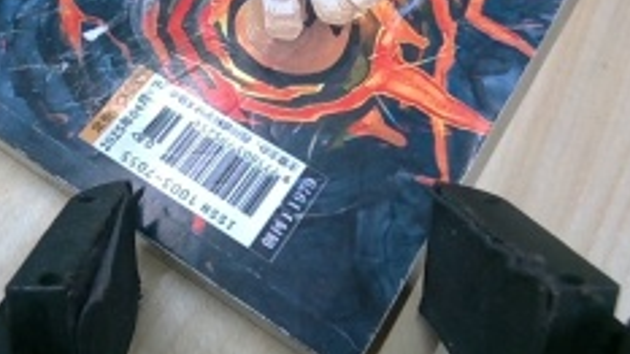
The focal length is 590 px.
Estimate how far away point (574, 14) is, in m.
0.134
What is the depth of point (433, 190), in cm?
9.1
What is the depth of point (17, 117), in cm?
10.9
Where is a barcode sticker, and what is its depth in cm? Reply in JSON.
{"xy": [182, 147], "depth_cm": 10.1}
